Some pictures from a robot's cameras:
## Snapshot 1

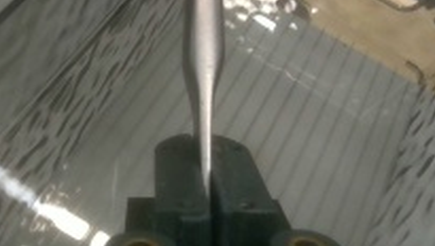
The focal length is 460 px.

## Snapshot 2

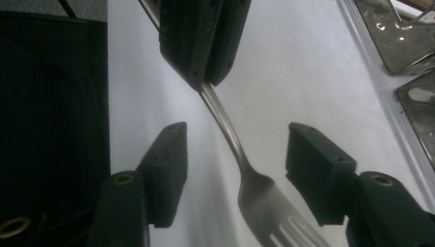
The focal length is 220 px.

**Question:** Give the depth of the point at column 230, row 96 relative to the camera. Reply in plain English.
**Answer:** Roughly 175 millimeters from the viewpoint.

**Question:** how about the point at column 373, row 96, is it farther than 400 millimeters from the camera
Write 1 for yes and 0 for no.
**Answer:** 0

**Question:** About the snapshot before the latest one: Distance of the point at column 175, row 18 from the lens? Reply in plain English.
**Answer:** It's 268 millimeters away.

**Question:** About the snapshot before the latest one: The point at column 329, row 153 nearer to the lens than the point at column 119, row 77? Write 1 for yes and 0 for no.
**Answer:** 0

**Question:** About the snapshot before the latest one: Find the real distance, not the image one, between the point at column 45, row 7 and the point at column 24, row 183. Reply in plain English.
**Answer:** Just about 73 millimeters.

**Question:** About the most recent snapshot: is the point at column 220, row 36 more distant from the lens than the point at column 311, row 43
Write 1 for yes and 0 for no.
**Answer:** 0

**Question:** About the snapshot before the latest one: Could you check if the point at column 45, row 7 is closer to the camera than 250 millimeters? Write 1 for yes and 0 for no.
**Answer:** 1

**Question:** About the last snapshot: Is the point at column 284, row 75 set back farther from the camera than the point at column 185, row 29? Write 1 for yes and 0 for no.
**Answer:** 1

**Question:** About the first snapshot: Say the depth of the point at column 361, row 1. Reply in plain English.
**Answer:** The depth is 292 millimeters.

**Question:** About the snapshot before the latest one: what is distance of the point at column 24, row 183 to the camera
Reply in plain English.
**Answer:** The camera is 176 millimeters from the point at column 24, row 183.

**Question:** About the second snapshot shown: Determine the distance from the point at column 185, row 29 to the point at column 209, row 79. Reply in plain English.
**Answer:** Estimated: 31 millimeters.

